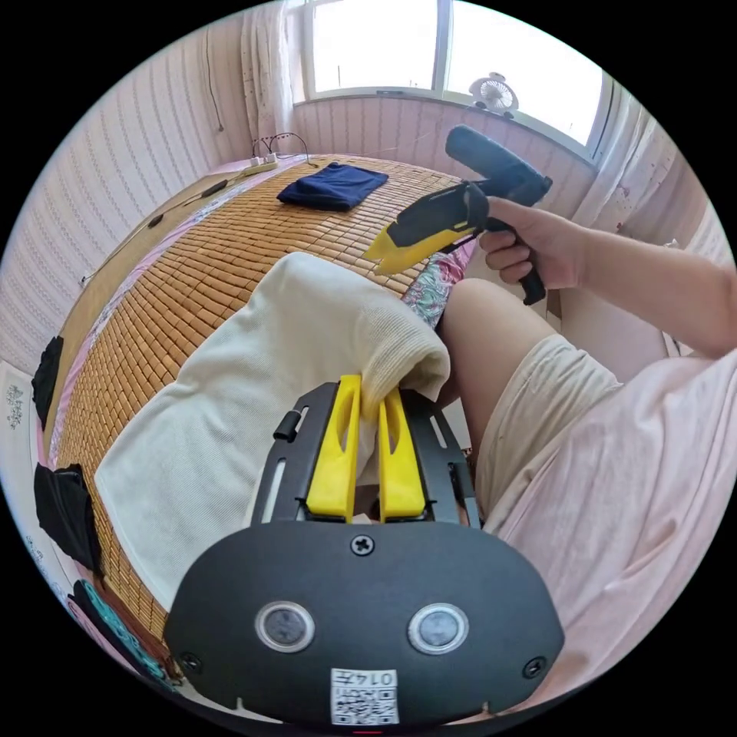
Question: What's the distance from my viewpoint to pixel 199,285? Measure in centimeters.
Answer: approximately 43.2 centimeters

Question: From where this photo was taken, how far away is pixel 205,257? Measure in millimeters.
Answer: approximately 472 millimeters

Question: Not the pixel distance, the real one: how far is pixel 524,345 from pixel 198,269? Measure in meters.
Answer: approximately 0.794 meters

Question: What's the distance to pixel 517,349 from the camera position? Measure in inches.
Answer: approximately 10.6 inches

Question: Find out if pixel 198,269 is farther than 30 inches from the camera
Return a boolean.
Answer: false

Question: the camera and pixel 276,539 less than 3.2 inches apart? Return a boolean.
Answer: true

